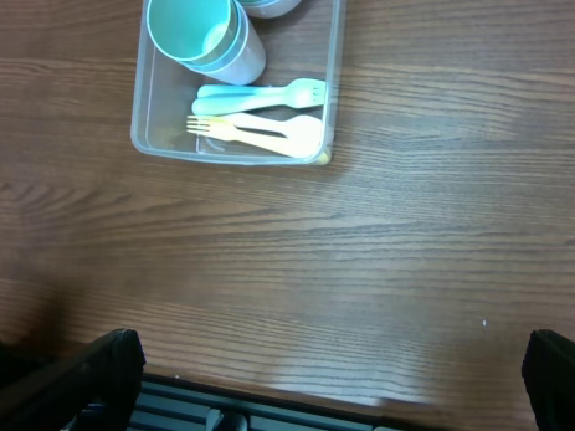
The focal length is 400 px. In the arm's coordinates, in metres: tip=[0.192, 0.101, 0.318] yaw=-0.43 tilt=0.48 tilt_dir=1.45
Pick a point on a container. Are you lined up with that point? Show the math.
Container: pixel (303, 35)
Going straight down, the gripper lands at: (378, 249)
Error right in the image ≈ -0.083 m
Error up in the image ≈ 0.235 m
Image right, in the arm's axes = (cos(yaw), sin(yaw)) = (cos(-0.43), sin(-0.43)) = (0.909, -0.417)
Image up, in the arm's axes = (-sin(yaw), cos(yaw)) = (0.417, 0.909)
Move = error right · image right + error up · image up = -0.083 · (0.909, -0.417) + 0.235 · (0.417, 0.909) = (0.023, 0.248) m
New position = tip + move = (0.192, 0.101) + (0.023, 0.248) = (0.215, 0.349) m
Length of the move = √(0.023² + 0.248²) = 0.249 m
Lined up (within 0.02 m)? 0.249 ≥ 0.02, so no
